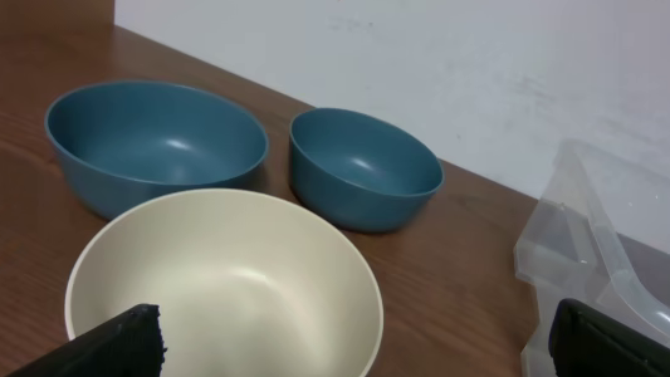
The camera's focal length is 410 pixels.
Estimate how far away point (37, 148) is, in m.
0.363
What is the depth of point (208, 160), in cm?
40.7
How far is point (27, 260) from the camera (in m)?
0.270
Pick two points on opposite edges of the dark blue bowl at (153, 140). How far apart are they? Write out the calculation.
Physical size ≈ 16.0 cm
Edges: (59, 161), (252, 116)
Size in pixels = √((252 - 59)² + (161 - 116)²) = 198 px
